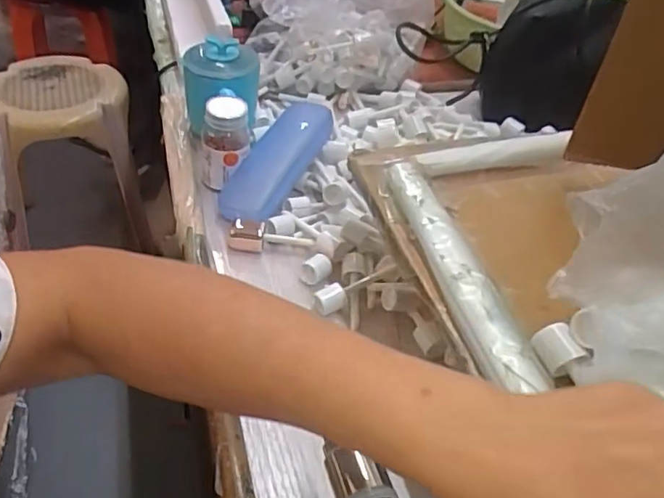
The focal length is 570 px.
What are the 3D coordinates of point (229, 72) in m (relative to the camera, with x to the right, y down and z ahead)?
(-0.103, -0.173, 0.566)

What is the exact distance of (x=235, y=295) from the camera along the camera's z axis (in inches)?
9.72

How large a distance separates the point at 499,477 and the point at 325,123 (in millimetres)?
431

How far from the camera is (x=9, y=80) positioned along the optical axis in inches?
51.04

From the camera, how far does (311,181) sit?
0.571 m

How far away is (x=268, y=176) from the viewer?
0.523 metres

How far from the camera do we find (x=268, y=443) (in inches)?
14.68

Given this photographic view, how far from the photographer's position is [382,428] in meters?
0.215

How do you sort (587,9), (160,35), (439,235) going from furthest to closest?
(160,35) → (587,9) → (439,235)

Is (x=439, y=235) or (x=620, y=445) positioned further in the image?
(x=439, y=235)

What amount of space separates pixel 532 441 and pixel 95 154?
178.8cm

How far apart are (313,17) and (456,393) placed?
56.9cm

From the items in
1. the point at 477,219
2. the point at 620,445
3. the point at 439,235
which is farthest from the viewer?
the point at 477,219

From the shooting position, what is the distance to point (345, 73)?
0.686 metres

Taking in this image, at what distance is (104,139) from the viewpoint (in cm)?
128.1

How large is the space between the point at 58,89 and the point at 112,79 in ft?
0.414

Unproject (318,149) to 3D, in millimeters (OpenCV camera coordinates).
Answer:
(-15, -98, 581)

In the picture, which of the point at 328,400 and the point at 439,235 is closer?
the point at 328,400

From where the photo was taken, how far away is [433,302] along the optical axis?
1.128 ft

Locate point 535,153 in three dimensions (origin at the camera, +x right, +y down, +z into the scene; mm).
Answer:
(147, -69, 450)

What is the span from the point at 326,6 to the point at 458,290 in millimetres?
458

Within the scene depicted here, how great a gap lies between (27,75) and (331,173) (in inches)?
42.73
